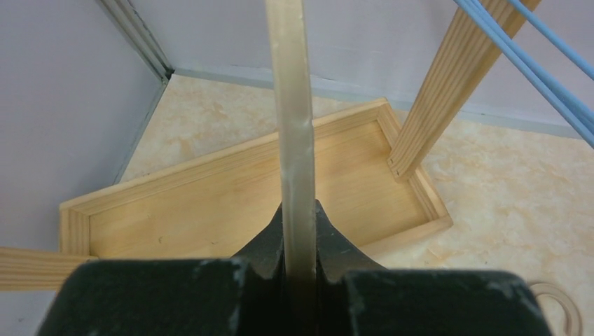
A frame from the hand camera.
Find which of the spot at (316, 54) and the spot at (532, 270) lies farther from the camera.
spot at (316, 54)
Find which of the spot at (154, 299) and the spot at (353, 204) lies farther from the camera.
spot at (353, 204)
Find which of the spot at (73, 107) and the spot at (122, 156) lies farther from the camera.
spot at (122, 156)
